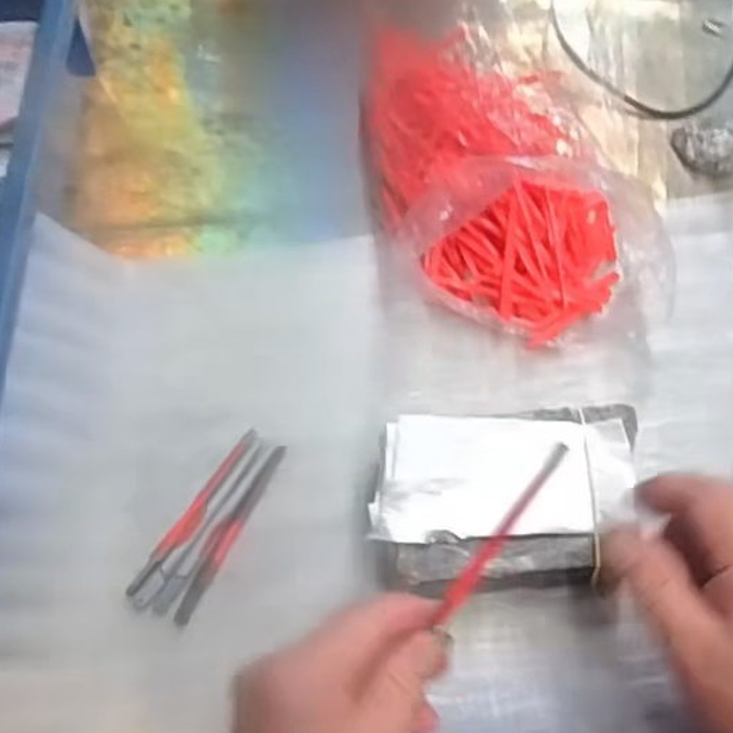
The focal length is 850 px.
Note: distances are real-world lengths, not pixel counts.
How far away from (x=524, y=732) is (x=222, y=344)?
0.849 feet

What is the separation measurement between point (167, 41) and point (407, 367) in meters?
0.29

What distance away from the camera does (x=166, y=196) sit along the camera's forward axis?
1.771 ft

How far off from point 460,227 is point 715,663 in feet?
0.92

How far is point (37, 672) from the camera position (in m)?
0.39

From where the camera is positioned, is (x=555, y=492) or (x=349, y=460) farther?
(x=349, y=460)

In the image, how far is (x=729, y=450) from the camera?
0.44 m

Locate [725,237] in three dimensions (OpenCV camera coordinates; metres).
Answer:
(0.216, -0.075, 0.507)

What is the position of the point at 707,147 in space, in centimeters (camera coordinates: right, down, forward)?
(21.3, -13.3, 53.3)

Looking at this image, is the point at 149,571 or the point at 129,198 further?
the point at 129,198

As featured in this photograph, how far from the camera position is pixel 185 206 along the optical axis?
0.54 m

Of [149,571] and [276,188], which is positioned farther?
[276,188]

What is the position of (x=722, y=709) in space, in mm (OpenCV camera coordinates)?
(124, 120, 278)

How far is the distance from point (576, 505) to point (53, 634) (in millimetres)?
253

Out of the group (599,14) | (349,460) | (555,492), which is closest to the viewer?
(555,492)

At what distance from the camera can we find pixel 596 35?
1.735 feet

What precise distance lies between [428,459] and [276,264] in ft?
0.59

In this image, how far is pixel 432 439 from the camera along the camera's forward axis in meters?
0.39

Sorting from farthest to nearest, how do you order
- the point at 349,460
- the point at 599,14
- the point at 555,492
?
the point at 599,14 → the point at 349,460 → the point at 555,492

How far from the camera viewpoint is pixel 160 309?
484mm

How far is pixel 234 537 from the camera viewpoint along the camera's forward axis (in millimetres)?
434

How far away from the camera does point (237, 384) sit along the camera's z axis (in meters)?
0.47

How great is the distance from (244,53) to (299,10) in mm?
51
